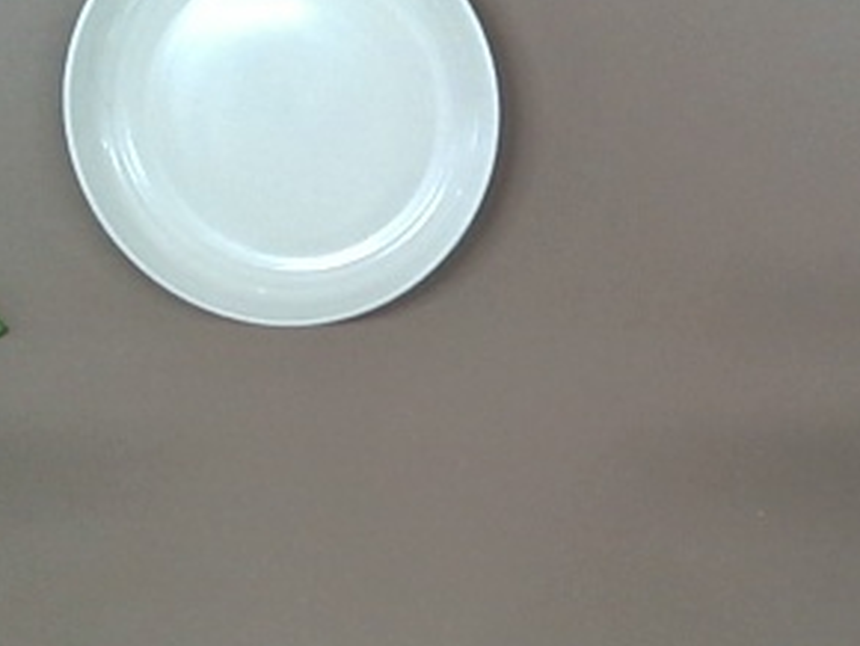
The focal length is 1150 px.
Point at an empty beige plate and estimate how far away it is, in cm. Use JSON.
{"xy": [277, 108], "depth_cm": 54.3}
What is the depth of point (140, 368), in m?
0.575
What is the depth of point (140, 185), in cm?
54.5
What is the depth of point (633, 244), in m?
0.559
